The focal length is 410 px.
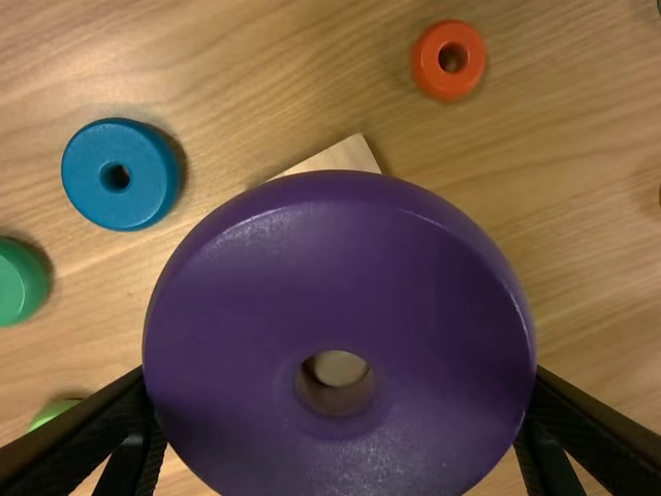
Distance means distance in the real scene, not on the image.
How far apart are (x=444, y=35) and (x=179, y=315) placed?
22.4 cm

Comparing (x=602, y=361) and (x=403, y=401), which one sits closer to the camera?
(x=403, y=401)

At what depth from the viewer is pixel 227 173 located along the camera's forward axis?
0.258 m

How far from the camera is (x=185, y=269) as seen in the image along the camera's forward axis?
71mm

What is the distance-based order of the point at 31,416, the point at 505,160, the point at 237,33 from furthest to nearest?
the point at 31,416, the point at 505,160, the point at 237,33

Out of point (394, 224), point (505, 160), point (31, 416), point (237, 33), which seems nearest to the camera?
point (394, 224)

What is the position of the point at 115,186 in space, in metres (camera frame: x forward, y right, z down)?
(0.242, -0.132, -0.036)

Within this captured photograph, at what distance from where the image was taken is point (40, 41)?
236mm

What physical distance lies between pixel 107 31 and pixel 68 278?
15.8 cm

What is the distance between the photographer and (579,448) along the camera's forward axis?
0.066m

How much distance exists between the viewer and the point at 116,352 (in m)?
0.281

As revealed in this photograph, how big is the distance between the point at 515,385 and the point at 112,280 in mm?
267

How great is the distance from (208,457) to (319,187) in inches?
2.33

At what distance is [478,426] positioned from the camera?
7.8cm

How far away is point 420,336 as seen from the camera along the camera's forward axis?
2.88 inches

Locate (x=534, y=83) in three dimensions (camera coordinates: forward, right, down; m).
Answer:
(0.256, 0.128, -0.104)

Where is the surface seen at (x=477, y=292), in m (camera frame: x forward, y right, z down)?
(0.071, 0.025, 0.008)

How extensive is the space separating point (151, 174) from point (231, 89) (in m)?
0.071

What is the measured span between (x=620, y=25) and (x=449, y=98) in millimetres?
120

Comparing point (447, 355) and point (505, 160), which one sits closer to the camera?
point (447, 355)

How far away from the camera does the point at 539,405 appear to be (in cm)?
7.8

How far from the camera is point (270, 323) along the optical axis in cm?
7.3
